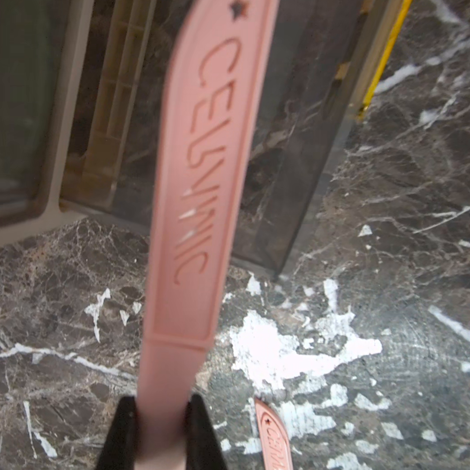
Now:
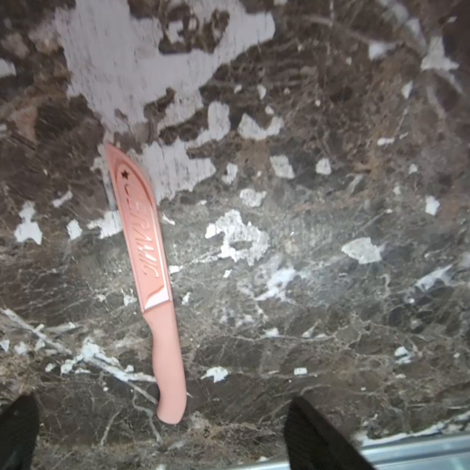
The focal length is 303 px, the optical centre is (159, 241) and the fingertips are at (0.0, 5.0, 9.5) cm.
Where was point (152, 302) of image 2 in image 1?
out of view
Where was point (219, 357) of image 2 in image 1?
out of view
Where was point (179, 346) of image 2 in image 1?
out of view
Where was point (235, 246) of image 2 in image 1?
out of view
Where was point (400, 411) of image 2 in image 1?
out of view
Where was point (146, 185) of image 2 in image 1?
[283, 430]
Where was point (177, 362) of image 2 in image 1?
out of view
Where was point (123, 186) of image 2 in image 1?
[266, 429]
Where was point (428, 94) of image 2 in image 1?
out of view
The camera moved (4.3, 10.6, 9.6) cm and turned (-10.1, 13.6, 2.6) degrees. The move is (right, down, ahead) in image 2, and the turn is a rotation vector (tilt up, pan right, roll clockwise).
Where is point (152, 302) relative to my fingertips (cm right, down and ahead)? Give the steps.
Match in image 1: out of view, so can't triangulate
Depth by eye: about 17.1 cm
Right of the camera: about -0.4 cm
Down from the camera: about 3.2 cm
From the fingertips = (right, down, depth) - fingertips = (-0.4, 3.2, 17.1) - (0.0, 5.0, 9.5) = (-0.4, -1.8, 7.6) cm
Would the fingertips close on that exact spot? no
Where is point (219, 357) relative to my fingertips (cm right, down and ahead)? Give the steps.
Match in image 1: out of view, so can't triangulate
Depth by eye: about 19.4 cm
Right of the camera: about 3.9 cm
Down from the camera: about 7.0 cm
From the fingertips = (right, down, depth) - fingertips = (3.9, 7.0, 19.4) - (0.0, 5.0, 9.5) = (3.9, 2.0, 9.9) cm
Would the fingertips close on that exact spot? no
